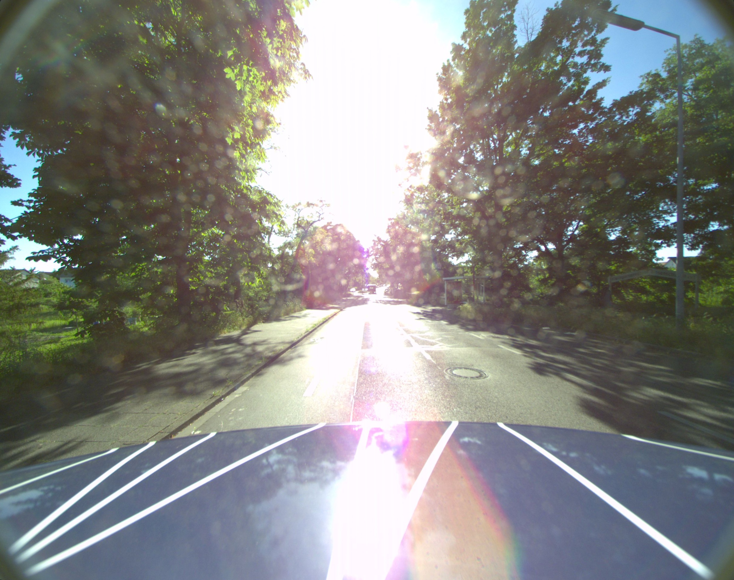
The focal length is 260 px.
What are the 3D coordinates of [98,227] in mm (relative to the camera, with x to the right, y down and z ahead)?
(-7322, -1769, 7005)

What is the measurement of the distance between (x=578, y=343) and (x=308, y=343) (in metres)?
8.32

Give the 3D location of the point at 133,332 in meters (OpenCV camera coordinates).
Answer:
(-6.16, 1.04, 6.75)

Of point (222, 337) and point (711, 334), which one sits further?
point (222, 337)

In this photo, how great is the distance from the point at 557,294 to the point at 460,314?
11.7 meters

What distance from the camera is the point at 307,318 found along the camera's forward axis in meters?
15.1

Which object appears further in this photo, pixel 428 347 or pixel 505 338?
pixel 505 338

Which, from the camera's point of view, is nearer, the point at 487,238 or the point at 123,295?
the point at 123,295

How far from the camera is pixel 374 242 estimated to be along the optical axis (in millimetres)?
48316

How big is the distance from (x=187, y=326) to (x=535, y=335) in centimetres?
1229

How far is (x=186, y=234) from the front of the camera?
9.02 meters

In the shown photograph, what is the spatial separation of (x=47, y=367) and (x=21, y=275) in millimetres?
9192

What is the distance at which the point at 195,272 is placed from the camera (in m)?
11.4

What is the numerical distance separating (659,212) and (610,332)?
14.7 meters

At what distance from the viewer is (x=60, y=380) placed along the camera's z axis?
4340 millimetres

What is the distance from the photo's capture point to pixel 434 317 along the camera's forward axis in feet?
51.1

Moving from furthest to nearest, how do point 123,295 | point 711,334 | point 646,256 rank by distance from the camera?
point 646,256
point 123,295
point 711,334

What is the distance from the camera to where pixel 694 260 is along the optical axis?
50.0ft

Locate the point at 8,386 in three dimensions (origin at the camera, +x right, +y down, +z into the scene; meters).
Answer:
(-5.18, 1.35, 3.71)

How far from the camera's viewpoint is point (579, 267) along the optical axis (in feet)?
68.0

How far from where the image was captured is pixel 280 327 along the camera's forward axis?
11.3 meters

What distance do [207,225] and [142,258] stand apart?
5.99 ft

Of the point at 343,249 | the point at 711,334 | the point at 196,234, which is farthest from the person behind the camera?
the point at 343,249
